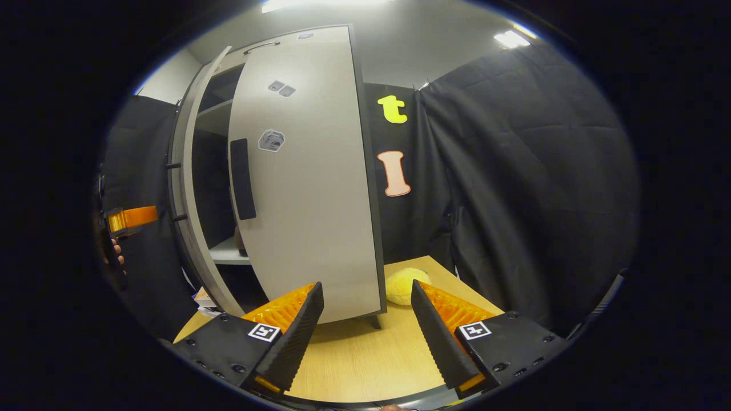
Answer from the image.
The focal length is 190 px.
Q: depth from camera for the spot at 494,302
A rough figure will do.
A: 25 in
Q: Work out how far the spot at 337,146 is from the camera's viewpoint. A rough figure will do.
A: 11 in
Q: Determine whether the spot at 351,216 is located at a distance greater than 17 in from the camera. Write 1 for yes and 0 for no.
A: 0
